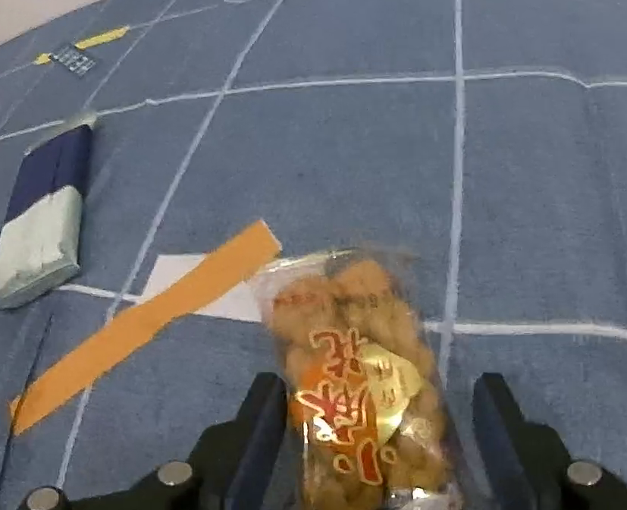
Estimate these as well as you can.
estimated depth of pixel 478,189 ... 0.160 m.
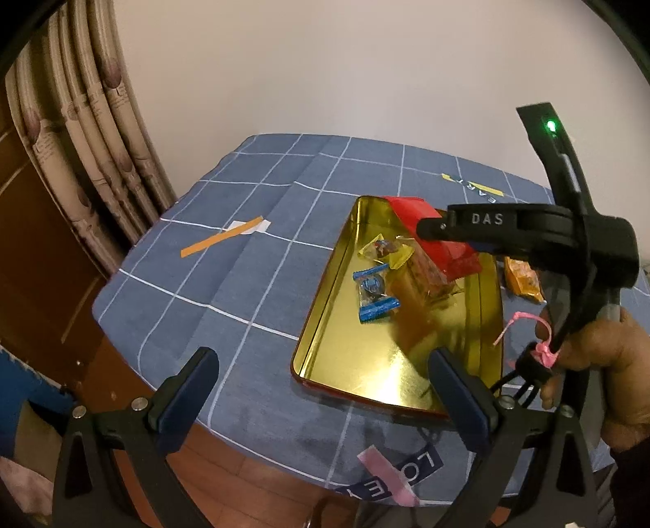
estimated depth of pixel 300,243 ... 0.328 m.
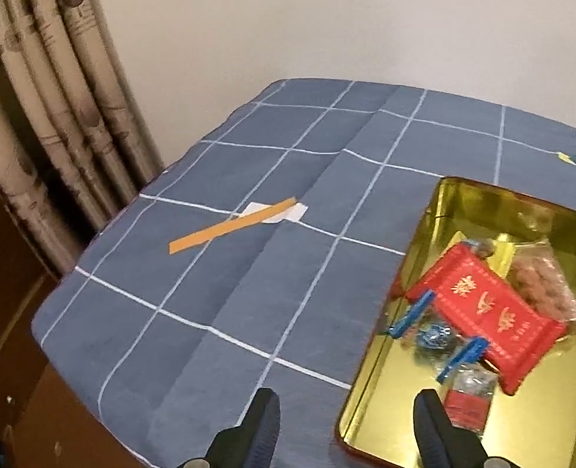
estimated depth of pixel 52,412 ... 0.839 m.
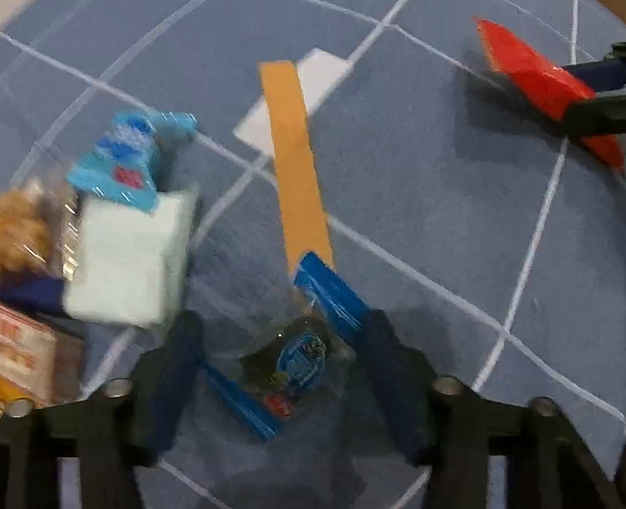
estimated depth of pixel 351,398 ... 0.122 m.
